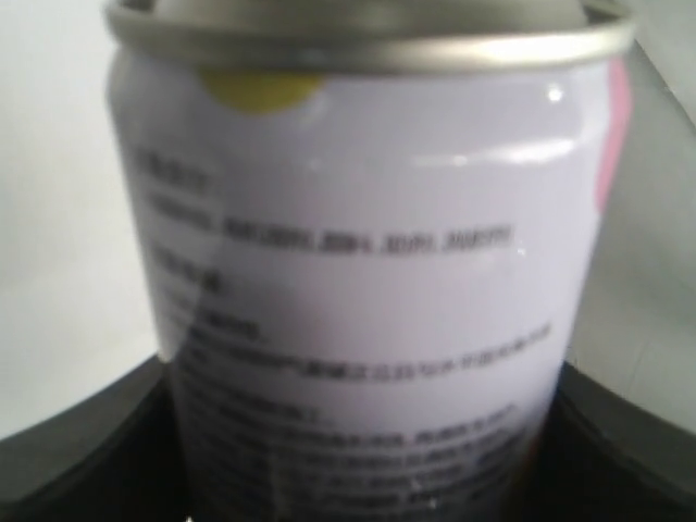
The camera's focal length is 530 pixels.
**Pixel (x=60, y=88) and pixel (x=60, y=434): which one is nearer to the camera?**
pixel (x=60, y=434)

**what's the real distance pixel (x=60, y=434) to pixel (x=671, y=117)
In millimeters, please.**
781

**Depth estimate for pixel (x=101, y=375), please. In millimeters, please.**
222

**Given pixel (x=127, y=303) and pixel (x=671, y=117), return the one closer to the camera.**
pixel (x=127, y=303)

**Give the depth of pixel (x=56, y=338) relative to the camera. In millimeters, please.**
210

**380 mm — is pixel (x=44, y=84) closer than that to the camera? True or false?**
True

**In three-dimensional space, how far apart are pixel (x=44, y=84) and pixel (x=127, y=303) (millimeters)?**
94

